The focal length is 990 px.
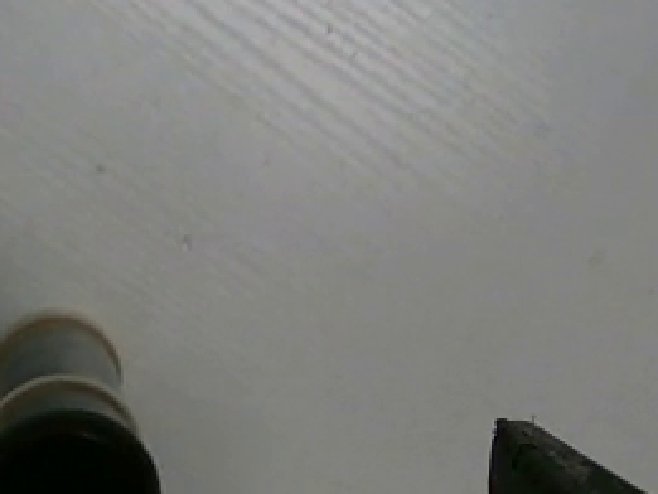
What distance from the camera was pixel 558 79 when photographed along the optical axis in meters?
0.336

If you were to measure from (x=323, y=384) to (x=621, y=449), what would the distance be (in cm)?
11.8

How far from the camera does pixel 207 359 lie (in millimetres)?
317

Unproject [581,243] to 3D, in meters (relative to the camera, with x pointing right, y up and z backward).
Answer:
(0.085, 0.001, -0.348)

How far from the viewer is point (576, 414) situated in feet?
1.179

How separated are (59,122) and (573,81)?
16.7 centimetres

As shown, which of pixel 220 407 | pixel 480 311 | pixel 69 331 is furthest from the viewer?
pixel 480 311

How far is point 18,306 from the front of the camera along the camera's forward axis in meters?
0.297

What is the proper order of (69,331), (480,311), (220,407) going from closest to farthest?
1. (69,331)
2. (220,407)
3. (480,311)

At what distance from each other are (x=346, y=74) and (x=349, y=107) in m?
0.010

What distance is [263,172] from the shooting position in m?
0.313

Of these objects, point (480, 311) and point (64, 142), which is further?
point (480, 311)

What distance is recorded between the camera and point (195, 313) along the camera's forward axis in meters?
0.314

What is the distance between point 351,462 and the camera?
0.337 metres

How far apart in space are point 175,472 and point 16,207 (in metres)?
0.100

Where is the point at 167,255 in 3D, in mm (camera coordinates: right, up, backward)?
(-51, -3, -308)

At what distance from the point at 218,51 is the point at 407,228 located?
0.274ft

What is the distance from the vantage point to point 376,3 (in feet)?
1.031

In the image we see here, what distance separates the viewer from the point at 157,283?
309mm

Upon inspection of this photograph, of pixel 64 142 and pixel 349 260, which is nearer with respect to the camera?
pixel 64 142

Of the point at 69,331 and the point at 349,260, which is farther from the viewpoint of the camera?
the point at 349,260

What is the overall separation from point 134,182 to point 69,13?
5.2cm

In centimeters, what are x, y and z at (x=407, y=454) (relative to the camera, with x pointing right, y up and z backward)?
(2.7, -7.2, -34.3)
